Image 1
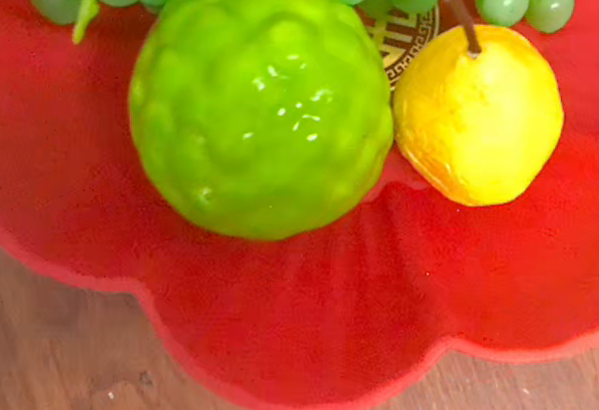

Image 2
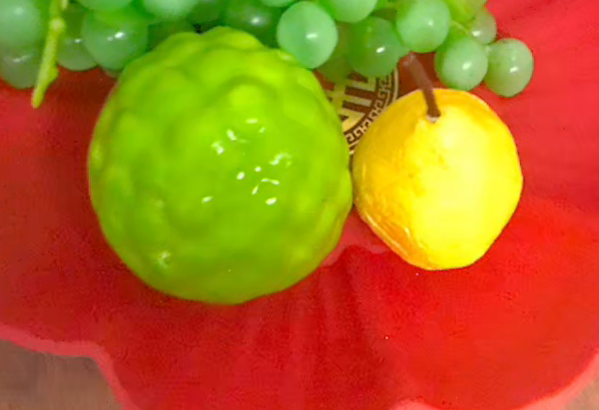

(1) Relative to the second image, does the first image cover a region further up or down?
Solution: Down
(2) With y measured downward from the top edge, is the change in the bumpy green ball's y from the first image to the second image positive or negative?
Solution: Positive
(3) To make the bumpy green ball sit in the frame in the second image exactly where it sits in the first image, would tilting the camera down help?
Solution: Yes
